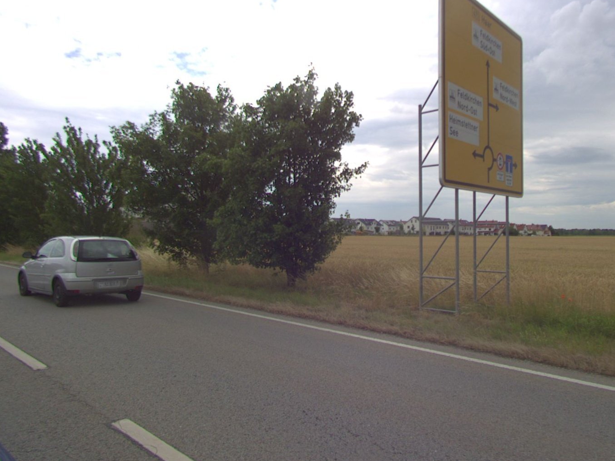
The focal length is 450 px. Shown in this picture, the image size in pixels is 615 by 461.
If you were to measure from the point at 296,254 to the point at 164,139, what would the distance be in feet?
20.6

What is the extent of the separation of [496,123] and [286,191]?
629cm

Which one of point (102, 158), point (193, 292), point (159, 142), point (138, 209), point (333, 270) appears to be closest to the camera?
point (193, 292)

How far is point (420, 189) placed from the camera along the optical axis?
8.31 meters

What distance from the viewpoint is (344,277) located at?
1496cm

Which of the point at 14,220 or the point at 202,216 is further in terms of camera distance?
the point at 14,220

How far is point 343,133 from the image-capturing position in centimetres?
1197

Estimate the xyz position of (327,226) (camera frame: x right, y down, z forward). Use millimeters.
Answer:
(567, -124, 12605)

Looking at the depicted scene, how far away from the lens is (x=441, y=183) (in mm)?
7953

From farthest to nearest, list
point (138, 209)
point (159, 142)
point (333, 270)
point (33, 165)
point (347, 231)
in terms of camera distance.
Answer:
point (33, 165)
point (138, 209)
point (333, 270)
point (159, 142)
point (347, 231)

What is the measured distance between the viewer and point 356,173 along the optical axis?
1271 centimetres

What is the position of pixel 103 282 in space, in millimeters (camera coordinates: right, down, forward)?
(-3502, 863, 8244)

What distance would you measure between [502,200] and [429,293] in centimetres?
250

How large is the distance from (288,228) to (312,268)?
1478mm

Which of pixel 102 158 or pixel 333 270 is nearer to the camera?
pixel 333 270

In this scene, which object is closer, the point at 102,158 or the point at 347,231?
the point at 347,231

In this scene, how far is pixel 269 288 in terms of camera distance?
1203cm

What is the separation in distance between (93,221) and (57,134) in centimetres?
443

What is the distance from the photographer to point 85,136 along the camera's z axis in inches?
925

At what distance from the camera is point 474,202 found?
975 cm

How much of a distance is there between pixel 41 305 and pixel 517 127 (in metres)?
10.6

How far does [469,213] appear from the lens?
31.5ft

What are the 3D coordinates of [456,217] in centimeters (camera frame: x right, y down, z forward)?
(263, -22, 776)
